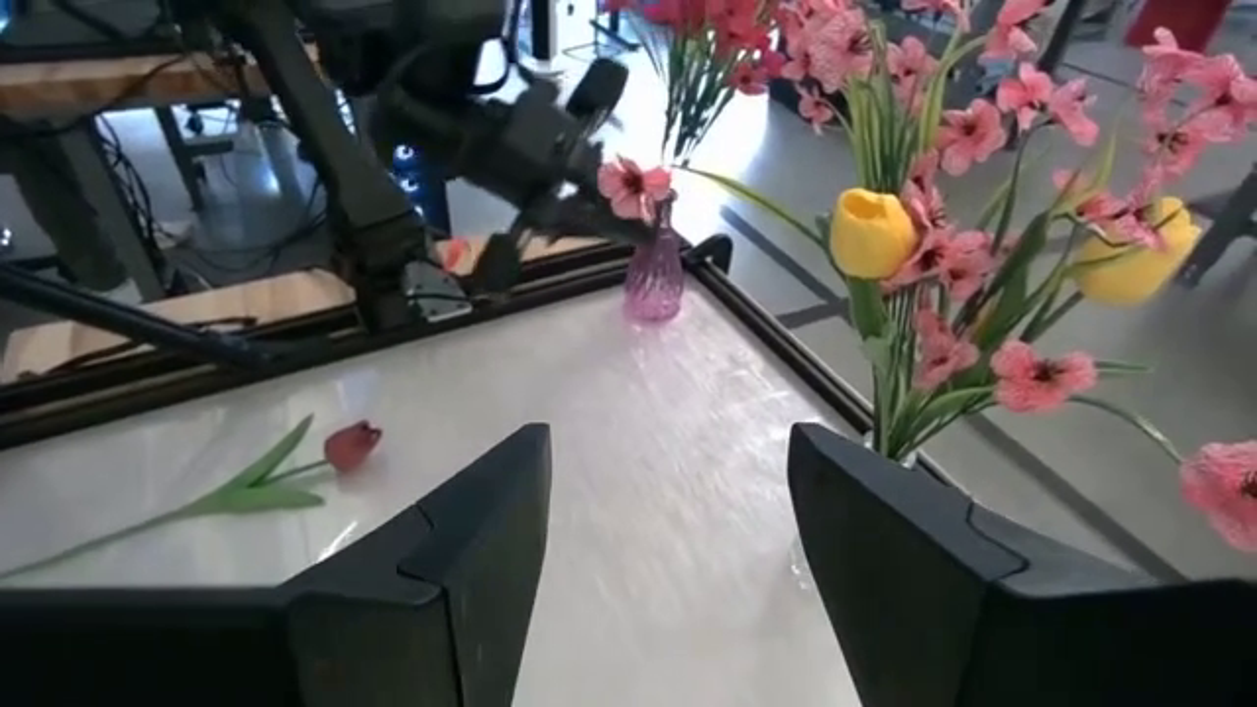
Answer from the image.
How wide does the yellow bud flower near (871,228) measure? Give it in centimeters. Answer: 3.5 centimeters or so.
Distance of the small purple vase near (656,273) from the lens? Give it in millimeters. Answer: Maybe 730 millimeters.
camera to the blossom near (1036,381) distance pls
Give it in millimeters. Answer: The blossom near (1036,381) sits about 272 millimeters away.
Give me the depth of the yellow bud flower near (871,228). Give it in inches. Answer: Roughly 10.1 inches from the viewpoint.
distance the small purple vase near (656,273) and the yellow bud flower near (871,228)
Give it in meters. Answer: 0.479 meters
